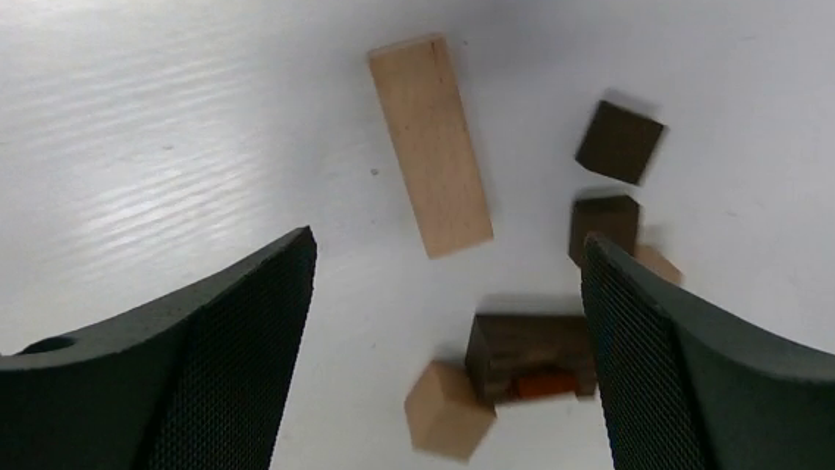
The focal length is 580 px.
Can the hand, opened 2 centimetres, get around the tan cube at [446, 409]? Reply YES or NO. NO
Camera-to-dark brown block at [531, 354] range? The dark brown block at [531, 354] is at a depth of 25.7 centimetres.
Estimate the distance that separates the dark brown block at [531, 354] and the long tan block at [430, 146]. A straight line from the dark brown block at [531, 354] to the long tan block at [430, 146] would be 10.6 centimetres long.
